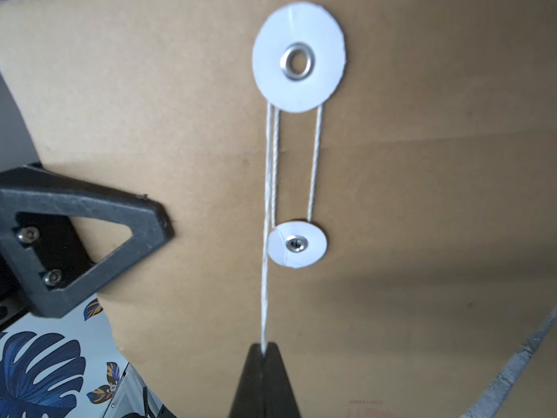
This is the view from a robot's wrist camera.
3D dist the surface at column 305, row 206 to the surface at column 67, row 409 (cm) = 80
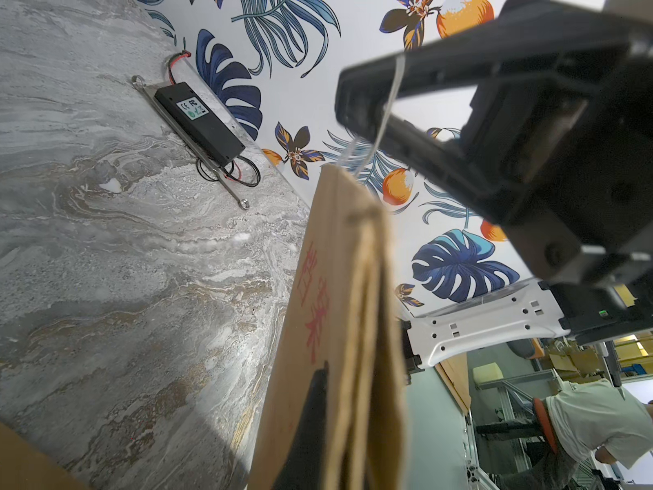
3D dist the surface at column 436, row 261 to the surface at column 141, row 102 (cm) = 67
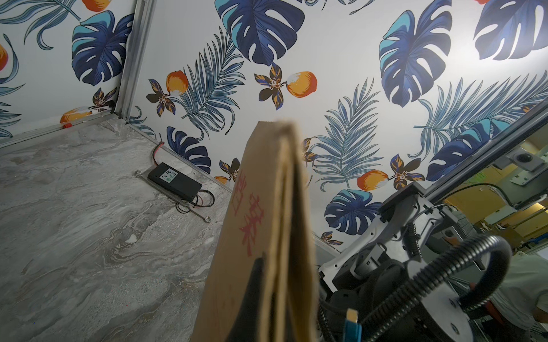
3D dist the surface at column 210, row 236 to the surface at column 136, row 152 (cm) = 34
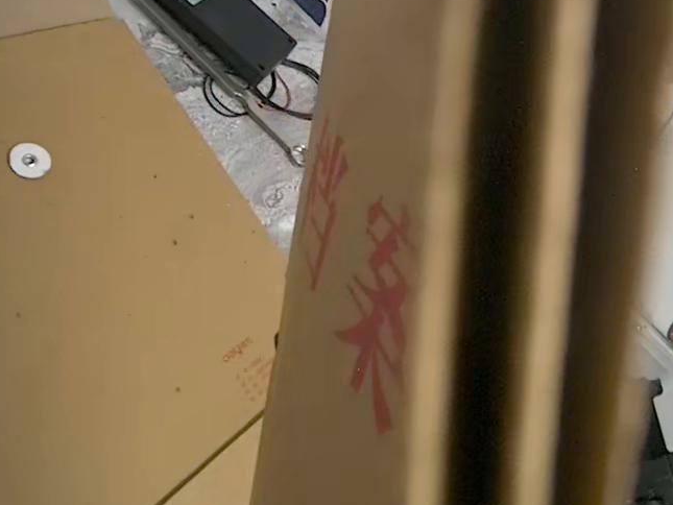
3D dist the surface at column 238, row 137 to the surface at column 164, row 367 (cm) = 19
